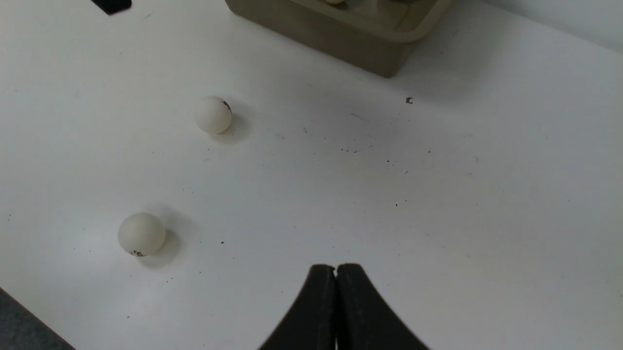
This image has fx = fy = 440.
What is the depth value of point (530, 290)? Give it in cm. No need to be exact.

41 cm

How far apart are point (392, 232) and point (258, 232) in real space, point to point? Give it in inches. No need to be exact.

5 in

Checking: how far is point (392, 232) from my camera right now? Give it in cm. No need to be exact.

44 cm

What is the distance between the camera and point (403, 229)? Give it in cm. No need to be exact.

44 cm

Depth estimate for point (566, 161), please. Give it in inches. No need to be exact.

19 in

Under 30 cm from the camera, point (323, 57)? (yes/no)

No

